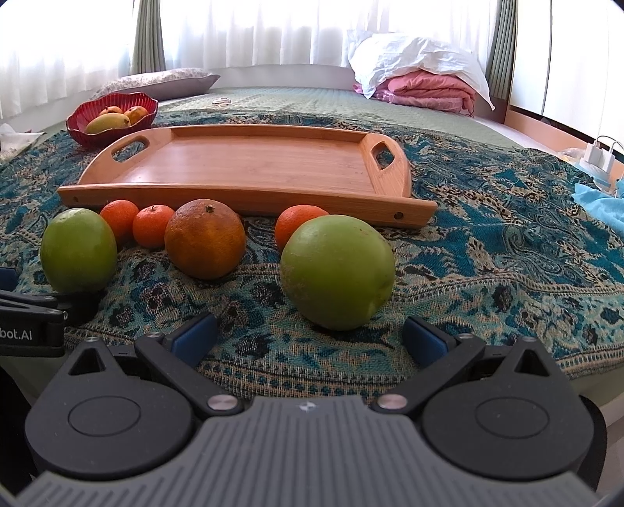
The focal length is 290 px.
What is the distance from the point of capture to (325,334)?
13.8cm

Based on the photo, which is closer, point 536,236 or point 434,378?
point 434,378

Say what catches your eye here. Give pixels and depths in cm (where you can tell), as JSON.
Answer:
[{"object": "white charger", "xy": [601, 156]}, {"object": "empty wooden tray", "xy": [254, 168], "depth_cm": 30.7}, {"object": "blue cloth", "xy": [601, 207]}, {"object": "red bowl", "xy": [78, 129], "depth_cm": 43.0}]

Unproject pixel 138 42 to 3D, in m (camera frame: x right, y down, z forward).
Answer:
(-1.011, -1.228, 1.179)

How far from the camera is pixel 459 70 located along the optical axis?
42.74 inches

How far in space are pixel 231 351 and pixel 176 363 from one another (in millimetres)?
61

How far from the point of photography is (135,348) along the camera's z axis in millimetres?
74

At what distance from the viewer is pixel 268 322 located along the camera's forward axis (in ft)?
0.476

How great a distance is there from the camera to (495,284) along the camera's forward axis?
15.4 centimetres

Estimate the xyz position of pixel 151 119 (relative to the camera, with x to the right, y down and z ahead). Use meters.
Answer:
(-0.329, -0.272, 0.505)

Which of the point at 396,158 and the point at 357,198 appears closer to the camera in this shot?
the point at 357,198

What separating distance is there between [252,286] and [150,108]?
1.945 ft

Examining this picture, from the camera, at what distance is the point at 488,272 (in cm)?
18.4

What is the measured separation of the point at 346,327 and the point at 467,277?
10.5 cm

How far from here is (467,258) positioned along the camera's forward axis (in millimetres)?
193

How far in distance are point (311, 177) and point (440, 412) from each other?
0.265 metres

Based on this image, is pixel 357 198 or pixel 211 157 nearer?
pixel 357 198

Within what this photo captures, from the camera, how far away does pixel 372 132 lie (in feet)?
1.734
